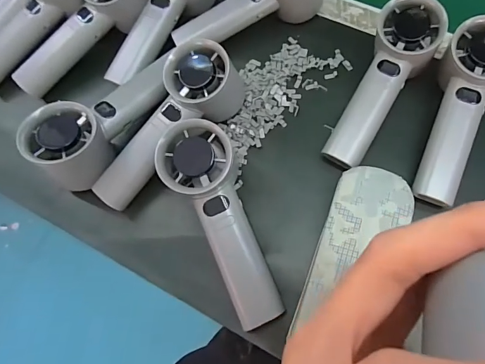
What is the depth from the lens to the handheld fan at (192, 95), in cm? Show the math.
Edge pixels: (92, 188), (234, 66)
Actual span across the view ≈ 16.0 cm
Span in the image = √((234 - 92)² + (188 - 66)²) = 187 px
Focal length ≈ 370 px
Distance from the camera = focal length · actual span / span in the image = 370 · 16.0 / 187 = 31.7 cm
